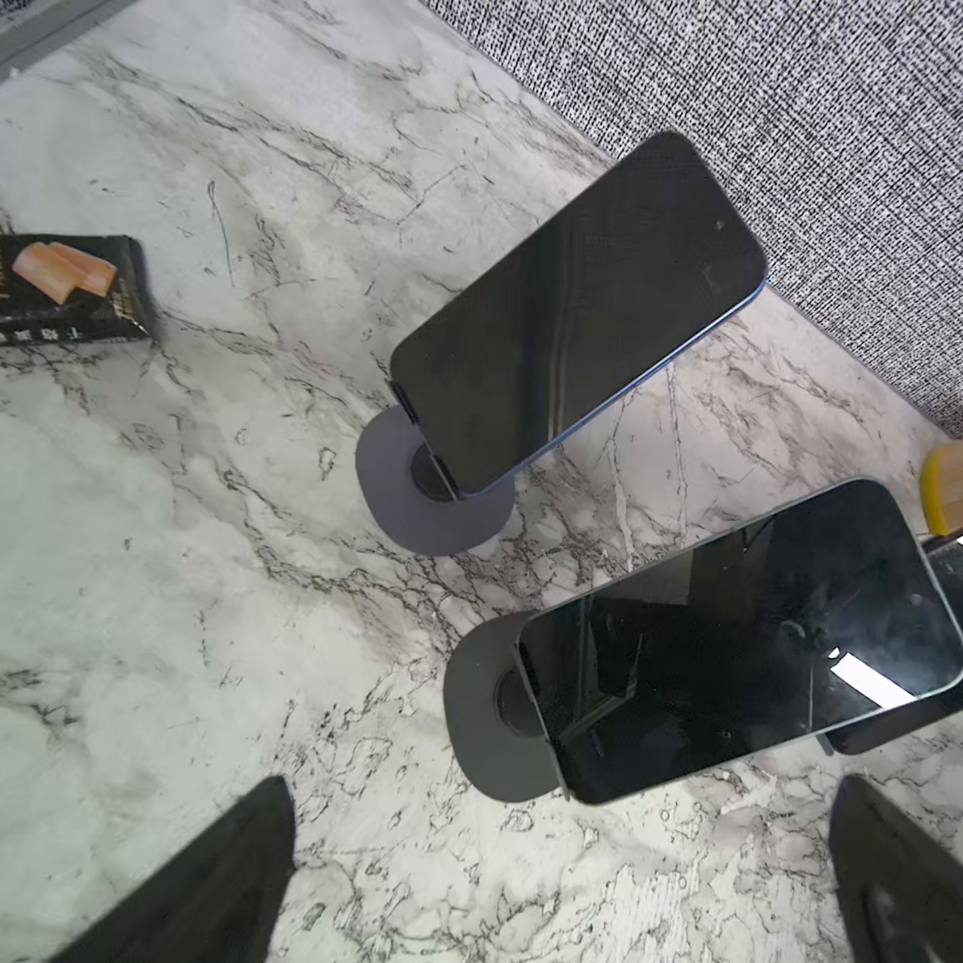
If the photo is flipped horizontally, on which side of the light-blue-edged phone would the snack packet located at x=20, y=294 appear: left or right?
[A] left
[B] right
[B]
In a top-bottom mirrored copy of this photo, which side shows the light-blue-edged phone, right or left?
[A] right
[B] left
[A]
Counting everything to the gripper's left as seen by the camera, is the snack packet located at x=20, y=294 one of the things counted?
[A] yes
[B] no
[A]
